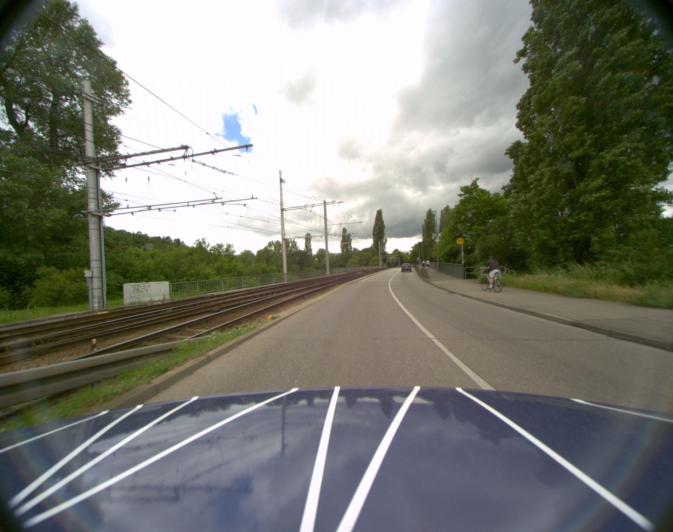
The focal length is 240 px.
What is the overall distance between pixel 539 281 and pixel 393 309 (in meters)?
8.22

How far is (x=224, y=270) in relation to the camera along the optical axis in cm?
2645

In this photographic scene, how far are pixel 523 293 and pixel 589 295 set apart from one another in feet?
7.53

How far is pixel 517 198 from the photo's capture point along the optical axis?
51.0 feet

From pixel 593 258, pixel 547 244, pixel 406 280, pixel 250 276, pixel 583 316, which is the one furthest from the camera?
pixel 250 276

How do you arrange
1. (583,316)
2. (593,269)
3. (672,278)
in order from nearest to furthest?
(583,316)
(672,278)
(593,269)

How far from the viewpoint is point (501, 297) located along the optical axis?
34.4ft

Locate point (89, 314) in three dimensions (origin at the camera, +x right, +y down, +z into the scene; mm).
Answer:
(-11253, 2088, 10710)

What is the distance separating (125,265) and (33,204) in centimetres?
721

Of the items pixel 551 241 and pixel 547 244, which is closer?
pixel 551 241

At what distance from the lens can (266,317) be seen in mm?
9163

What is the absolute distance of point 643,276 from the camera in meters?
8.45

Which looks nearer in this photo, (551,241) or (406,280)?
(551,241)

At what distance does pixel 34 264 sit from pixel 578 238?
33330 mm

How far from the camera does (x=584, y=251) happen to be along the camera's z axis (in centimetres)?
1270

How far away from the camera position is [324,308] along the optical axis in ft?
31.8

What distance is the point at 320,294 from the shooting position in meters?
14.8

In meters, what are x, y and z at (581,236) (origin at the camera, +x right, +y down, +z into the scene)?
(12.12, -1.61, 11.75)

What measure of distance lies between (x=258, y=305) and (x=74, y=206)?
18.0 meters

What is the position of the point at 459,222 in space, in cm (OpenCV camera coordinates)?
(1486, -568, 2895)

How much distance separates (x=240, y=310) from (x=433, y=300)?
881 centimetres

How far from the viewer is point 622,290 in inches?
318

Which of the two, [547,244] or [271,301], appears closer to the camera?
[271,301]
